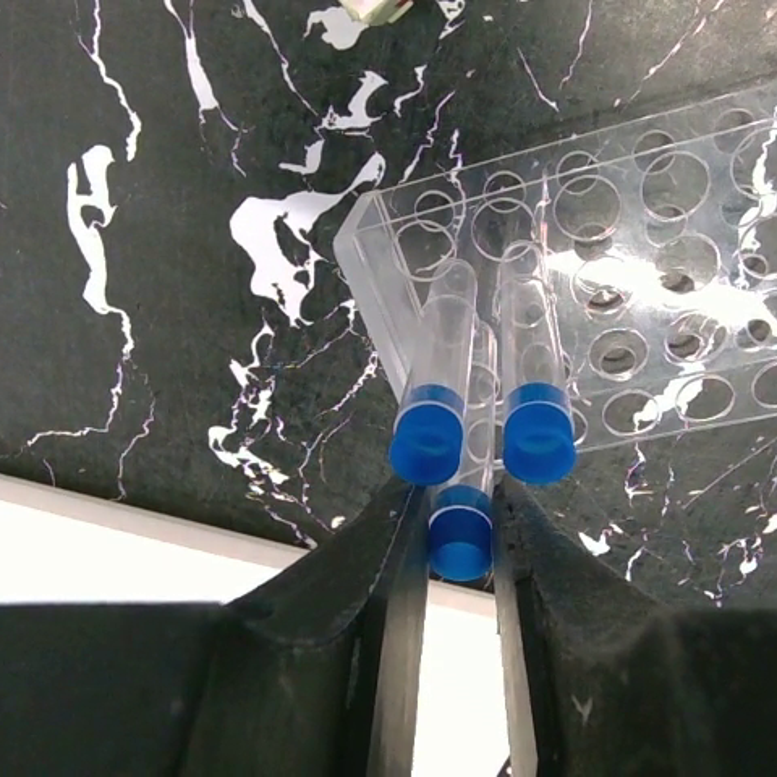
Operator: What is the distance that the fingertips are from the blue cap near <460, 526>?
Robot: Estimated at 0.021 m.
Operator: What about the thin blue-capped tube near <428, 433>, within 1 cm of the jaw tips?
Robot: nope
